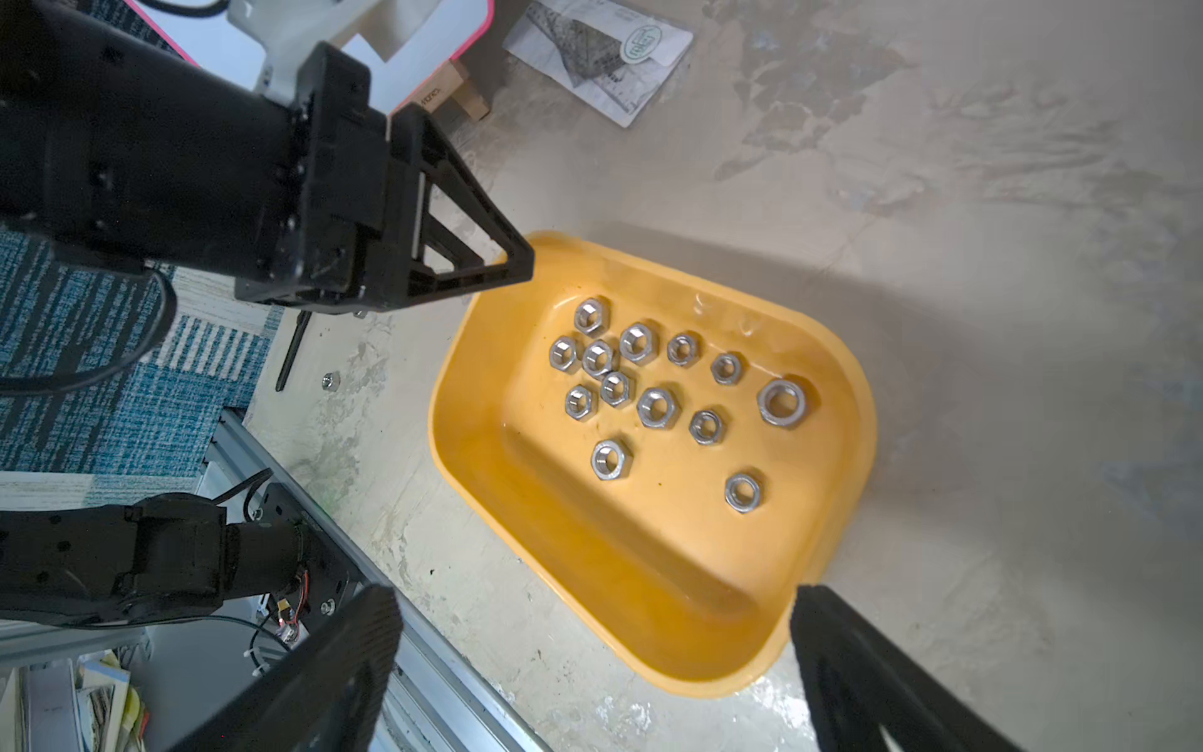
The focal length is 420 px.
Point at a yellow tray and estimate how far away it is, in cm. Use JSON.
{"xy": [678, 575], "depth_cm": 24.7}
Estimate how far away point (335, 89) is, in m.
0.13
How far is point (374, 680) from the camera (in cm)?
8.8
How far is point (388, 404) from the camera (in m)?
0.43
